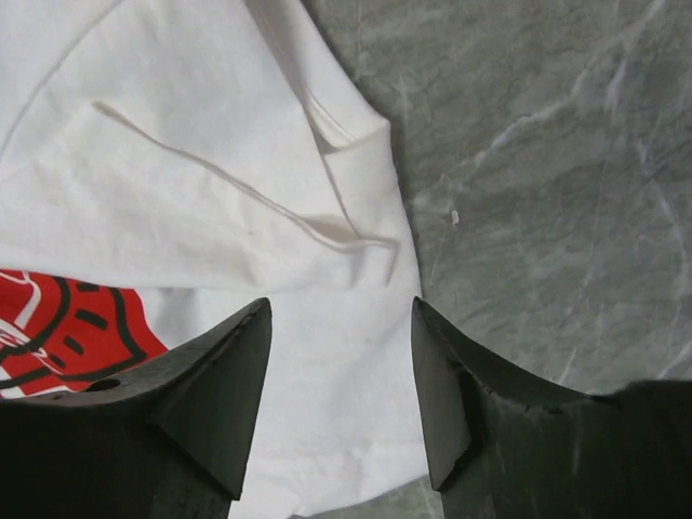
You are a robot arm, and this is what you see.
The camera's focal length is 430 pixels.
The distance of the surface at [89, 141] from the surface at [234, 229] is about 3.5 in.
Checking the surface at [628, 44] against the surface at [239, 233], the farther from the camera turns out to be the surface at [239, 233].
The actual distance between the surface at [460, 402] and the surface at [385, 212] is close to 6.0 in.
Taking depth into account, the surface at [239, 233] and the surface at [628, 44] are 8.2 in apart.
Checking the surface at [460, 402] against the surface at [631, 295], the farther from the camera turns out to be the surface at [631, 295].
